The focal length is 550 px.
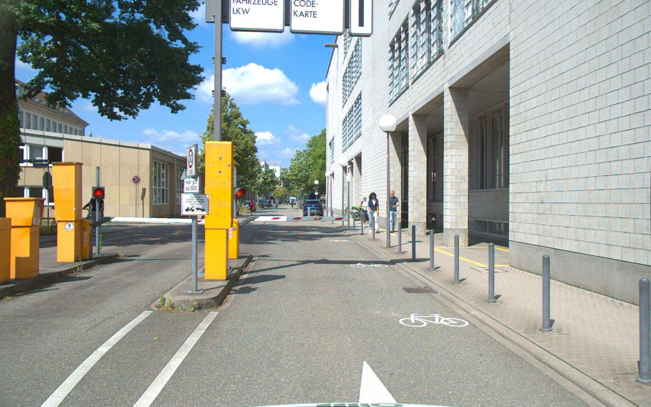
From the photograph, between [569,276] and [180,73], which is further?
[180,73]

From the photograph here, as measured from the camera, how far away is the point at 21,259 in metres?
9.30

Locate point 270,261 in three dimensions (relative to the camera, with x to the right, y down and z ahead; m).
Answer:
(-1.47, 1.41, 13.24)

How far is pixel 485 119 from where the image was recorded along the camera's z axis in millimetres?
22566

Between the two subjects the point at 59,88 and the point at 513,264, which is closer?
the point at 513,264

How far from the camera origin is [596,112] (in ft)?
28.8

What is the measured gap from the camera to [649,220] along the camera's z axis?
7.44m

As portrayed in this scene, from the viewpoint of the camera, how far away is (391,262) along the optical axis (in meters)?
13.4

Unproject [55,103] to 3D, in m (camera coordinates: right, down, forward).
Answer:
(-12.94, -4.30, 25.69)

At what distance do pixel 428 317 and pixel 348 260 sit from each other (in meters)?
6.66

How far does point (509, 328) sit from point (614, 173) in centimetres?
328

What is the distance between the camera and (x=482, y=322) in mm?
6924

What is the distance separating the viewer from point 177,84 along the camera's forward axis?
22.8 meters

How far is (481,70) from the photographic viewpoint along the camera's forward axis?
48.8 ft

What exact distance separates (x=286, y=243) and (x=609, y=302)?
12163 millimetres

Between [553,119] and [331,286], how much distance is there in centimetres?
507

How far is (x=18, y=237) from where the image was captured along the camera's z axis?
930cm

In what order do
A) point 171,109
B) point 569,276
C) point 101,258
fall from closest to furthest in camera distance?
point 569,276 < point 101,258 < point 171,109

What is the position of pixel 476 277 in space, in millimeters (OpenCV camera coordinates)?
(2797, 1411, 10514)

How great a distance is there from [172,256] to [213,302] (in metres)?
7.23

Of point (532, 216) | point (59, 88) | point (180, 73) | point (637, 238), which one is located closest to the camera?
point (637, 238)

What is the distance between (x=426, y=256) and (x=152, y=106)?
662 inches

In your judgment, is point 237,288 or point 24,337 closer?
point 24,337
